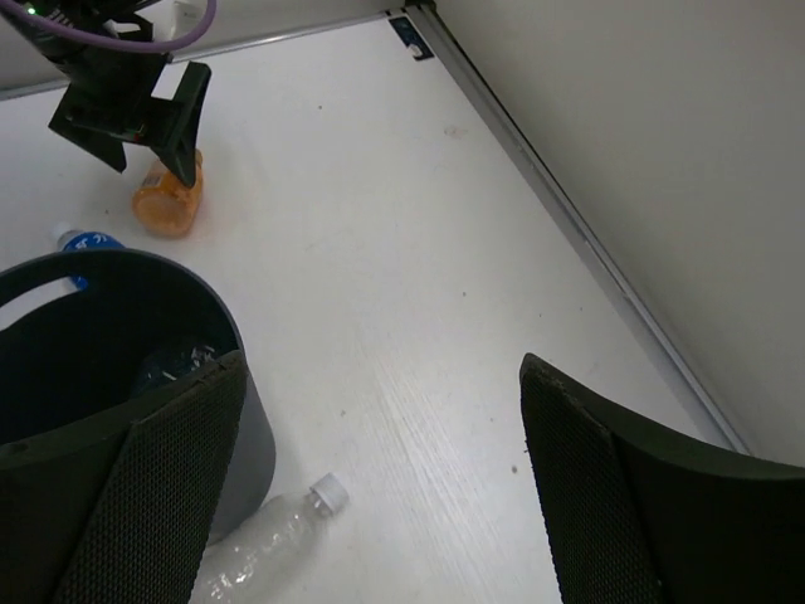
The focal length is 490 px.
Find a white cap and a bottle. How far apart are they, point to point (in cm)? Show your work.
White cap: at (331, 491), depth ≈ 45.3 cm
Bottle: at (164, 204), depth ≈ 55.0 cm
Difference across the image ≈ 35.0 cm
Depth difference = 55.0 - 45.3 = 9.7 cm
Total distance = √(difference across the image² + depth difference²) = √(35.0² + 9.7²) = 36.3 cm
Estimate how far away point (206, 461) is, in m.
0.119
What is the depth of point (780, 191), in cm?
43.1
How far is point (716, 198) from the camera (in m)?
0.487
